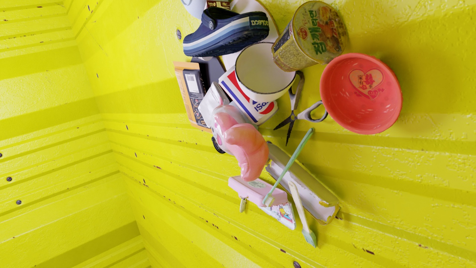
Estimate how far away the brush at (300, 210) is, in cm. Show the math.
Opposite edges: (289, 181), (314, 247)
Actual span across the line of sight ≈ 15.4 cm
Apparent span = sqrt((314 - 289)^2 + (247 - 181)^2) = 71 px
Focal length ≈ 340 px
Distance from the camera = focal length * actual span / apparent span = 340 * 15.4 / 71 = 73.7 cm
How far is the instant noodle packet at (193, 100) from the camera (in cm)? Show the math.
Opposite edges: (185, 62), (201, 130)
Actual span across the line of sight ≈ 21.1 cm
Apparent span = sqrt((201 - 185)^2 + (130 - 62)^2) = 70 px
Distance from the camera = focal length * actual span / apparent span = 340 * 21.1 / 70 = 102.5 cm
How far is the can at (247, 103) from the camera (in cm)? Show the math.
Opposite edges: (227, 70), (269, 118)
Actual span across the line of sight ≈ 13.6 cm
Apparent span = sqrt((269 - 227)^2 + (118 - 70)^2) = 64 px
Distance from the camera = focal length * actual span / apparent span = 340 * 13.6 / 64 = 72.2 cm
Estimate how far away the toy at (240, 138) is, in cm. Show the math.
Opposite edges: (216, 107), (261, 170)
Actual span across the line of sight ≈ 16.9 cm
Apparent span = sqrt((261 - 216)^2 + (170 - 107)^2) = 77 px
Distance from the camera = focal length * actual span / apparent span = 340 * 16.9 / 77 = 74.6 cm
